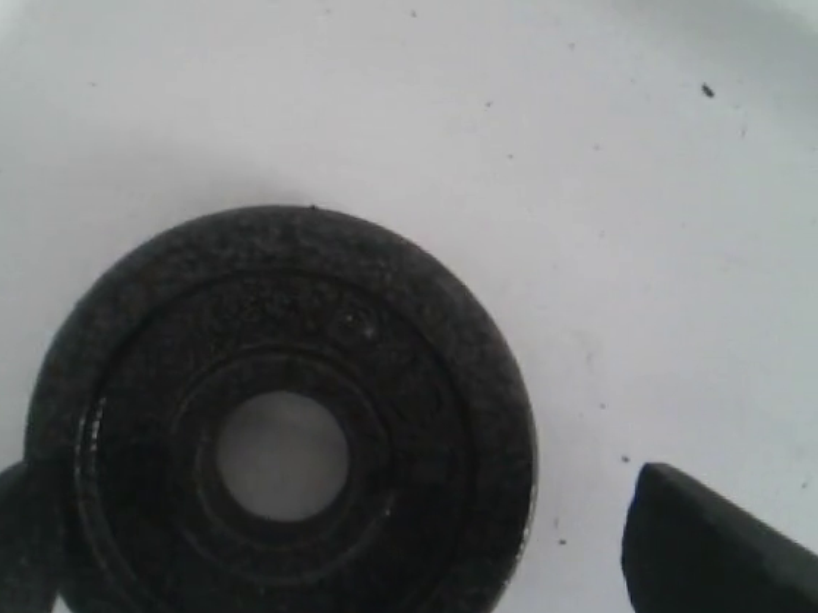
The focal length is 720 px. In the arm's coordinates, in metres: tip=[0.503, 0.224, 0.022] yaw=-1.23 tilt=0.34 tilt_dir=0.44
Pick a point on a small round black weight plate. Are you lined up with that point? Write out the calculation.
Small round black weight plate: at (379, 367)
Going straight down, the gripper lands at: (345, 492)
Offset right in the image ≈ 0.006 m
Offset up in the image ≈ 0.023 m
Image right, in the arm's axes = (cos(yaw), sin(yaw)) = (cos(-1.23), sin(-1.23)) = (0.334, -0.942)
Image up, in the arm's axes = (-sin(yaw), cos(yaw)) = (0.942, 0.334)
Move = offset right × image right + offset up × image up = 0.006 × (0.334, -0.942) + 0.023 × (0.942, 0.334) = (0.024, 0.002) m
Target = tip + move = (0.503, 0.224) + (0.024, 0.002) = (0.527, 0.226) m
Length of the move = √(0.024² + 0.002²) = 0.024 m
Lined up (within 0.02 m)? 0.024 ≥ 0.02, so no
